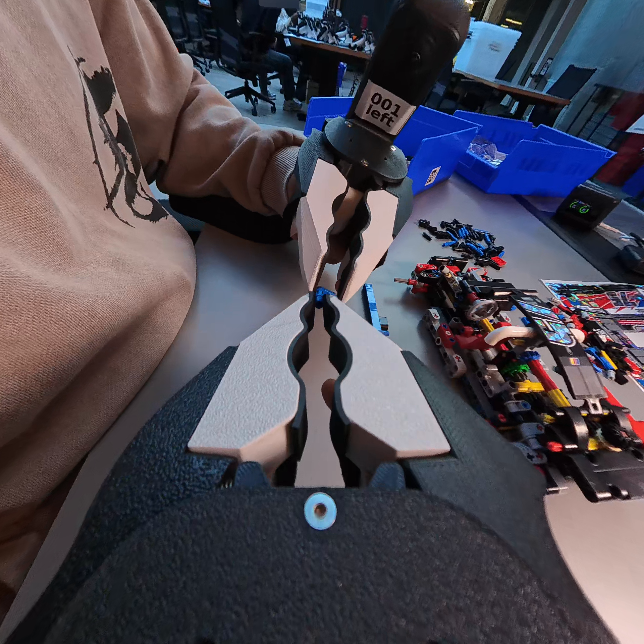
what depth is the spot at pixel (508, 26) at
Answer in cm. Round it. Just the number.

476

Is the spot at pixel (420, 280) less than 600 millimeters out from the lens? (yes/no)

yes

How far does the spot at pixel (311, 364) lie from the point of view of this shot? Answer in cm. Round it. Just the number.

22

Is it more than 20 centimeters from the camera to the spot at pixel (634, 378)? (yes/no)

yes

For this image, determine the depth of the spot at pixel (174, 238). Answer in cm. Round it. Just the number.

26

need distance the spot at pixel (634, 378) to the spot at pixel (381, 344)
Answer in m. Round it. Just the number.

0.34

